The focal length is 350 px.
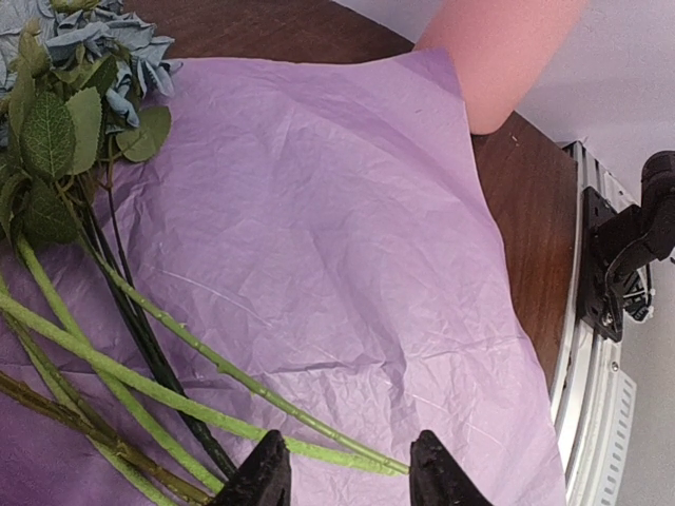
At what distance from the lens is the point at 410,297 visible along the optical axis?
215mm

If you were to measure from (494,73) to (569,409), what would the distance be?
29.0cm

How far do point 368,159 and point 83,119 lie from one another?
19.2 centimetres

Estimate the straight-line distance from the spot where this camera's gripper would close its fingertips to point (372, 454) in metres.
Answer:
0.08

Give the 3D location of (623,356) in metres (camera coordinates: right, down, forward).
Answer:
(0.283, 0.095, 0.279)

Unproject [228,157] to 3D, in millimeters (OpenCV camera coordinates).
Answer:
(-82, -73, 230)

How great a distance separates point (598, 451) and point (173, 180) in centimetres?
39.5

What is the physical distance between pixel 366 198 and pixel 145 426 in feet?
0.63

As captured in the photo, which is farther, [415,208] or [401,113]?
[401,113]

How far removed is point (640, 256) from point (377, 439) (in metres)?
0.30

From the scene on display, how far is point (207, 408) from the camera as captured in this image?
14.5cm

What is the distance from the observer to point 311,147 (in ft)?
0.81

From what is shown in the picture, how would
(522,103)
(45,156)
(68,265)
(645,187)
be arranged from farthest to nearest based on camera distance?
1. (522,103)
2. (645,187)
3. (68,265)
4. (45,156)

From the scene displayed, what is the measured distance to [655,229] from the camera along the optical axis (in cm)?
23.5

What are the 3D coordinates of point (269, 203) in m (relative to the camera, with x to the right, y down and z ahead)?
(-0.050, -0.038, 0.223)

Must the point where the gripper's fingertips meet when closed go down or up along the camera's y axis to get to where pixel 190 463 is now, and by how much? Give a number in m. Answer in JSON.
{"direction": "down", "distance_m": 0.044}

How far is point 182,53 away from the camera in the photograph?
0.27 m

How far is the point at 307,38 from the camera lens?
1.097 ft

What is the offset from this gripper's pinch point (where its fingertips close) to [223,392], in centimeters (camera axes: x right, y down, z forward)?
(-6.4, 1.3, 7.2)

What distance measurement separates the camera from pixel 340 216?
0.23 meters

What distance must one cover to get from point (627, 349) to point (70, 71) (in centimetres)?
52.1

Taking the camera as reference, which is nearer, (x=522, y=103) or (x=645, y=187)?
(x=645, y=187)

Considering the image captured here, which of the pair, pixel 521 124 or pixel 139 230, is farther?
pixel 521 124

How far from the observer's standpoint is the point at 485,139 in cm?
34.5

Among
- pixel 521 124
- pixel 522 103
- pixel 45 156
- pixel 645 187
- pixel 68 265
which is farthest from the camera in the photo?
pixel 522 103

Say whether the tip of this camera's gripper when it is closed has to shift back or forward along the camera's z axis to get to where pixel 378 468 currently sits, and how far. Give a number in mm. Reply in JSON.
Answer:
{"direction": "forward", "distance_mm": 73}

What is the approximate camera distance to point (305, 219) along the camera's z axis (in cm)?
22.5
